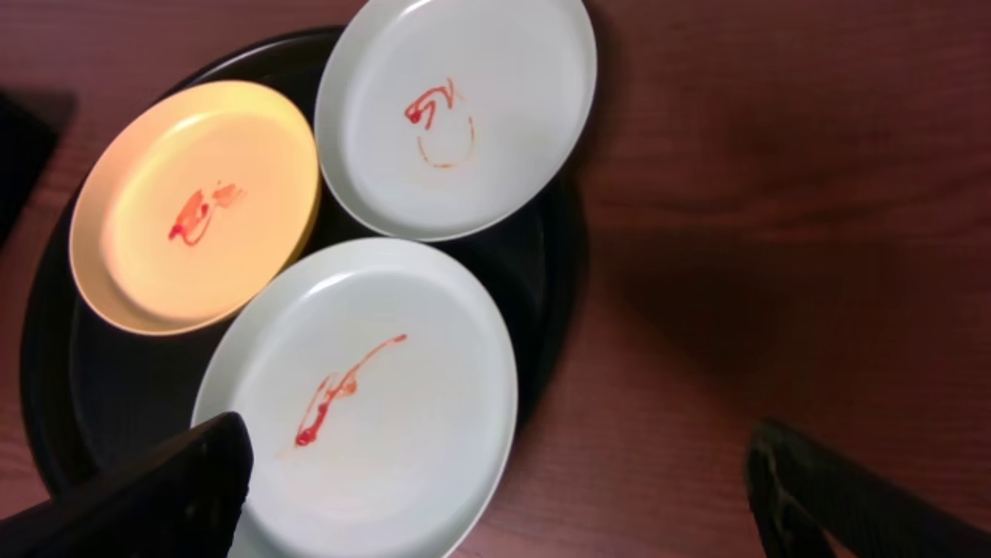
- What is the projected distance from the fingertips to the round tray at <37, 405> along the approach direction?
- Approx. 18 cm
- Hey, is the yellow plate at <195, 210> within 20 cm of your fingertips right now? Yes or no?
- No
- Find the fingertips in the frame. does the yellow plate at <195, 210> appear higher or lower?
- Higher
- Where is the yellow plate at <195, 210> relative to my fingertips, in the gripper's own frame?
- Left: 21 cm; down: 3 cm; forward: 26 cm
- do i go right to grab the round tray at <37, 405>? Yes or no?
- No
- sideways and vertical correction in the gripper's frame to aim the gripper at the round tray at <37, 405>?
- Left: 29 cm; down: 13 cm
